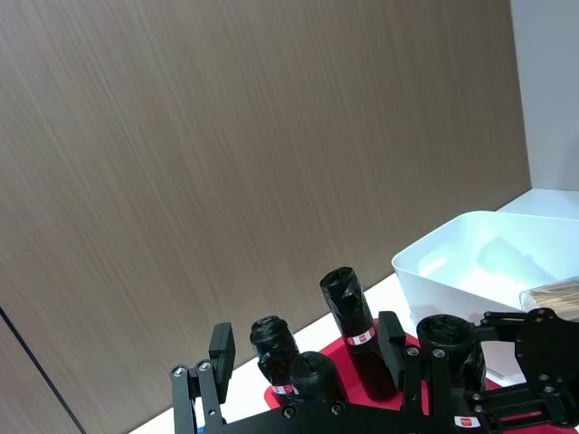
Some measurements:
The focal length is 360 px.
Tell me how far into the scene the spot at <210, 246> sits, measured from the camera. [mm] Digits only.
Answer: 528
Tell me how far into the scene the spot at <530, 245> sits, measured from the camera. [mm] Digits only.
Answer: 503
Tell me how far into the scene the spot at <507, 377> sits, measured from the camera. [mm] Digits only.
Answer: 394
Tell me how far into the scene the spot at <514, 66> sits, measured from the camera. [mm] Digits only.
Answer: 759
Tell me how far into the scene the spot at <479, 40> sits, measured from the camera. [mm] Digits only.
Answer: 706
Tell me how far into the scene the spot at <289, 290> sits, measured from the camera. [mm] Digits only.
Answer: 595
